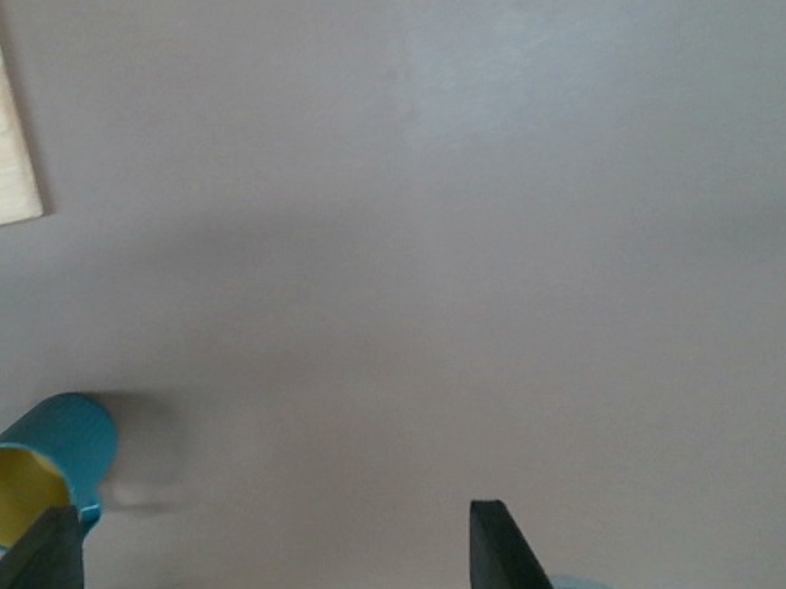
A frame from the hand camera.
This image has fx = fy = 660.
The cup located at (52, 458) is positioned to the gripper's left.
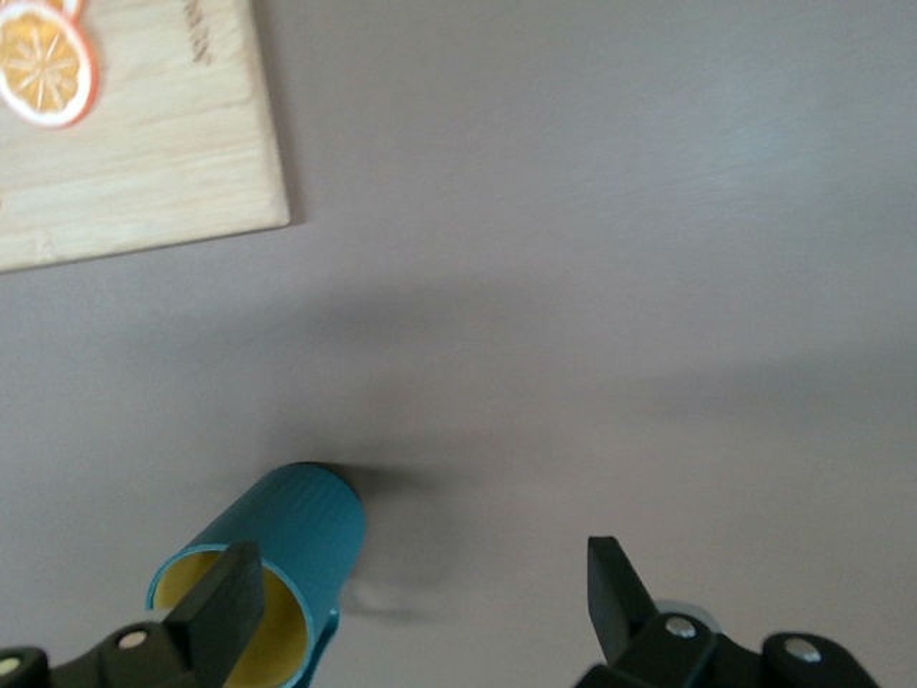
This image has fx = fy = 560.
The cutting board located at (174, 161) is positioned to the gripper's left.
